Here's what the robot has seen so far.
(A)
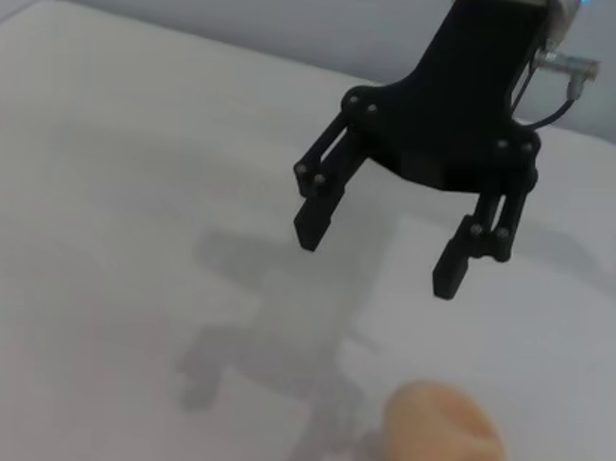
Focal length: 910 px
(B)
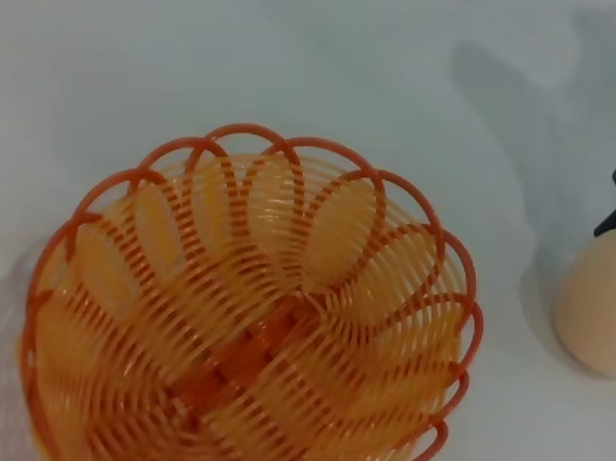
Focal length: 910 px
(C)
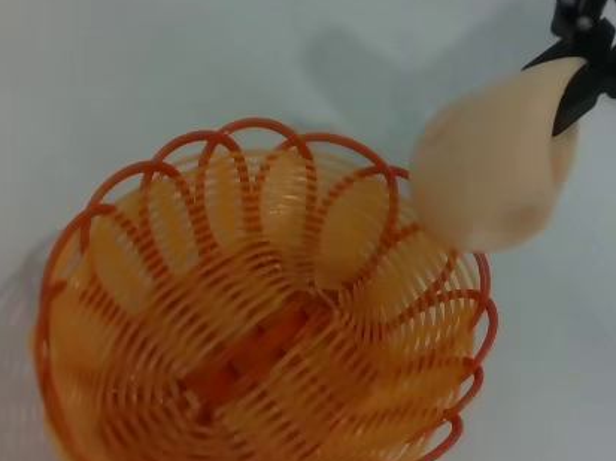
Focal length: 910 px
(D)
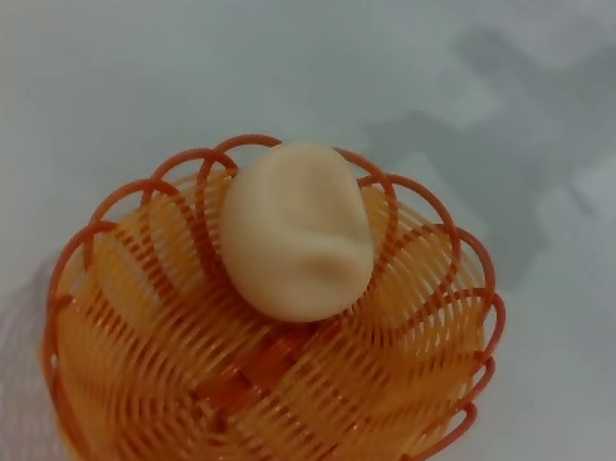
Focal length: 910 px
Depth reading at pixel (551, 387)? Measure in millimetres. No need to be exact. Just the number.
368
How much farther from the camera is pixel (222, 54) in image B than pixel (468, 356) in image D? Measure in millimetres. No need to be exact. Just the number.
104
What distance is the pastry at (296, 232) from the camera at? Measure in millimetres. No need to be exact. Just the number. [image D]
300
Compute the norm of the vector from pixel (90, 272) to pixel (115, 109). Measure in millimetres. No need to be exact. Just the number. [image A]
218
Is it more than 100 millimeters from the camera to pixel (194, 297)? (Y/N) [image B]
Y
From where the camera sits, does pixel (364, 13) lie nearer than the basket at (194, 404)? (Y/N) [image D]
N
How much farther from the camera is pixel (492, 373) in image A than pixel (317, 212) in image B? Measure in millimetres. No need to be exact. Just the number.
150
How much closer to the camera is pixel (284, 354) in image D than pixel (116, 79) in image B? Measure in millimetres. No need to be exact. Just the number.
63
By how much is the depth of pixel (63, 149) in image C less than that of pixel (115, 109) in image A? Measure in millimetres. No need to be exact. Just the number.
341
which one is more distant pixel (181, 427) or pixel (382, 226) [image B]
pixel (382, 226)
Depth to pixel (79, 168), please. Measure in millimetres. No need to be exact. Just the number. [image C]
330
